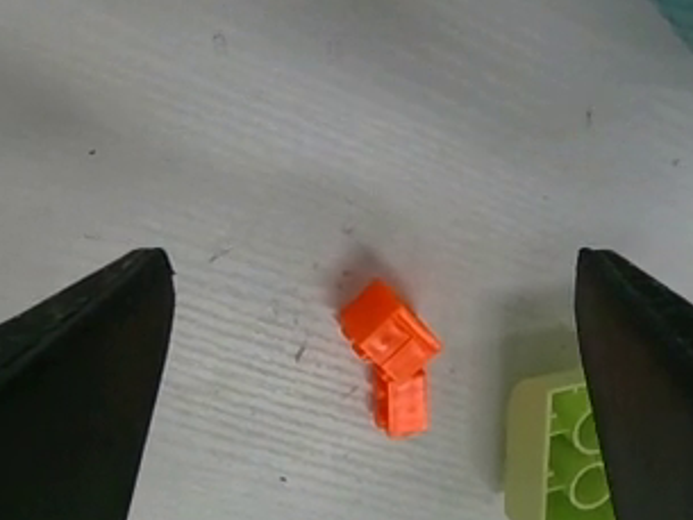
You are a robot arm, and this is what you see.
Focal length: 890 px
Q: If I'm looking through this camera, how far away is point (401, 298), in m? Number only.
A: 0.211
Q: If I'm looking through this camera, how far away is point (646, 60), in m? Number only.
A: 0.208
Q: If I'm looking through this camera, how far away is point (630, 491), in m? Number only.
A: 0.114
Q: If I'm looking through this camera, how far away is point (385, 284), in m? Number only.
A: 0.205
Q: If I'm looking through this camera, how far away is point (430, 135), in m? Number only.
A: 0.199
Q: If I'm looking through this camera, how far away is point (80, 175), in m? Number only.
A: 0.179
